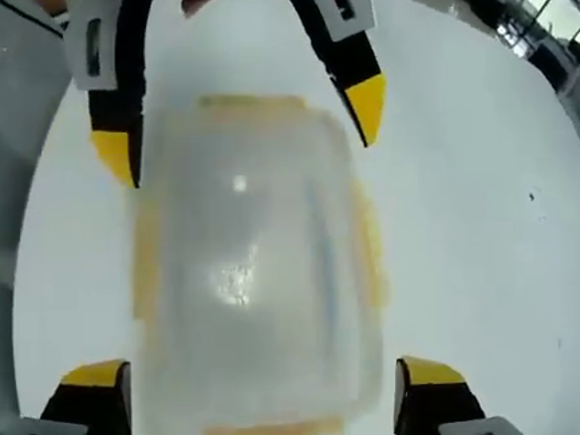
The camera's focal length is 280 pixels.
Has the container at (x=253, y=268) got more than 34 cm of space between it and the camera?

No

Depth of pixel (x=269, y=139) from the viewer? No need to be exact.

Approx. 23 cm

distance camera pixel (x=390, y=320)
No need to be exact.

Approx. 20 cm

